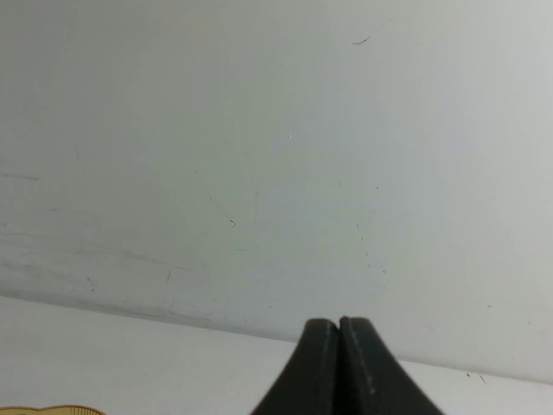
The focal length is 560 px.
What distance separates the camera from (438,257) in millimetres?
596

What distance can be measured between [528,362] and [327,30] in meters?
0.423

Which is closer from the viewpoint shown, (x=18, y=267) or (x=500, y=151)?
(x=500, y=151)

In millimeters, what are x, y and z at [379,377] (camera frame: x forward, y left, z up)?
(87, -16, -27)

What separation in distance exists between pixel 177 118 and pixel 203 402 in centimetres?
29.6

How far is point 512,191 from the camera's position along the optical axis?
565 millimetres

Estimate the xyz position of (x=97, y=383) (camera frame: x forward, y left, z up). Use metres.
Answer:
(0.537, 0.167, -0.165)

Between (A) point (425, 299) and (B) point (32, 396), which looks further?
(A) point (425, 299)

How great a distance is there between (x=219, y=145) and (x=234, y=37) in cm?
11.3

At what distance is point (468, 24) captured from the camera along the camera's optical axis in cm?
53.7

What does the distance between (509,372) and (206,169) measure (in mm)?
409

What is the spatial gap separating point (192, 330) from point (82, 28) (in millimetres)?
348

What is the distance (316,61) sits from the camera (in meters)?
0.574

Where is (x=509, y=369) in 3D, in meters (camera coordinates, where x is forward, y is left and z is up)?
(0.611, -0.262, -0.182)

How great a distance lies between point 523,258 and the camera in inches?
22.83

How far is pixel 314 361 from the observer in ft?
0.307

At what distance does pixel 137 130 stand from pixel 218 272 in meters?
0.182

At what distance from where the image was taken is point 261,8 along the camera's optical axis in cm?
57.5

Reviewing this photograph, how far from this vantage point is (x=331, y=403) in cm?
8.2

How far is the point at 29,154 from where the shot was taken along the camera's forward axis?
660 millimetres
